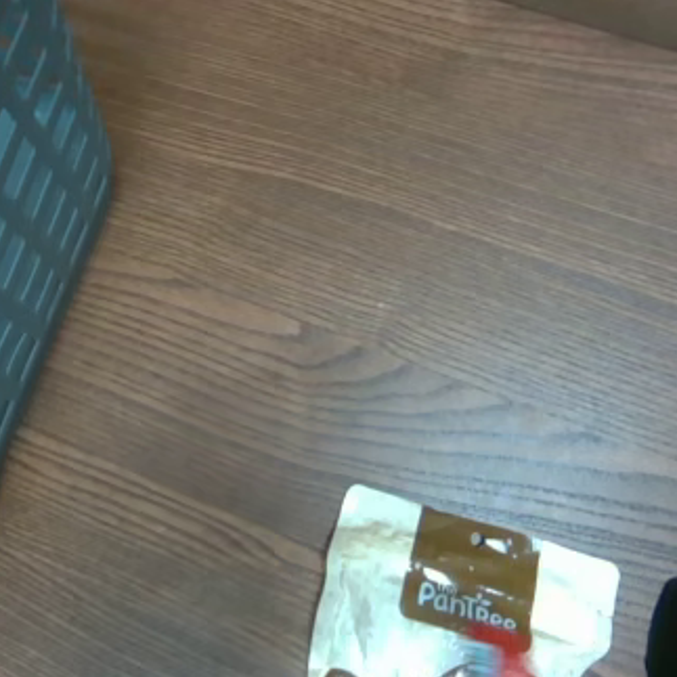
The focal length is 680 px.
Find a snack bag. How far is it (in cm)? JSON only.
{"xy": [468, 608], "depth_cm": 36.3}
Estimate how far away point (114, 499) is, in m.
0.408
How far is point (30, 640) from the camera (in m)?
0.397
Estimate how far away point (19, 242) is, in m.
0.321
